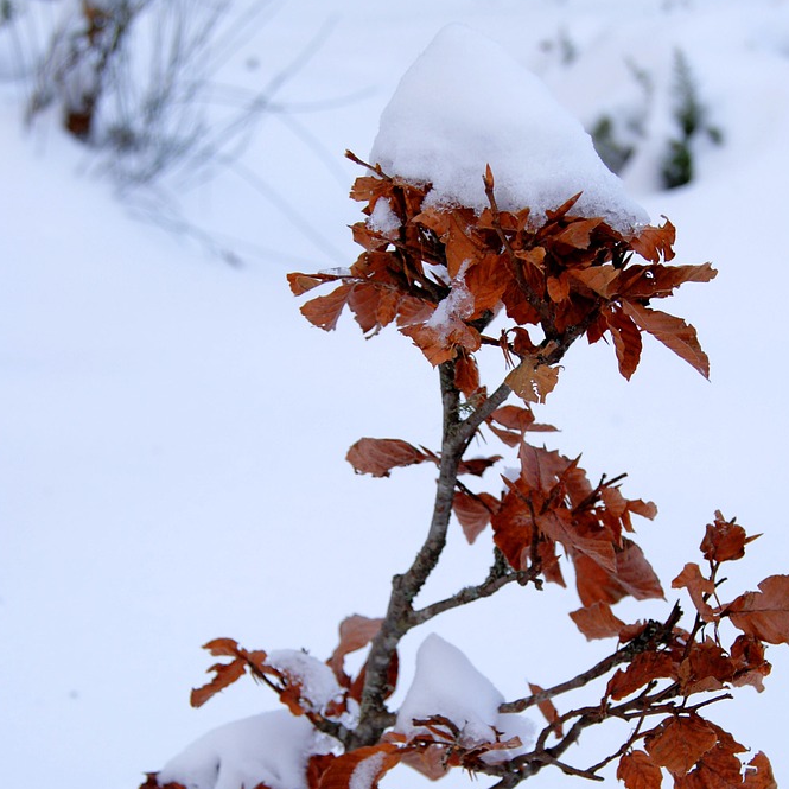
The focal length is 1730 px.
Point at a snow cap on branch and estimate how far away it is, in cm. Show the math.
Location: (492, 133)
Endpoints: (399, 84), (647, 218)
Size in pixels = √((647 - 399)² + (218 - 84)²) = 282 px
True size ≈ 12.8 cm
Depth = focal length · true size / size in pixels = 1730 · 12.8 / 282 = 78.5 cm
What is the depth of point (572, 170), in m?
0.769
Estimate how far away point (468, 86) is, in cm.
79.6
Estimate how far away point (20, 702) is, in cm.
132.9
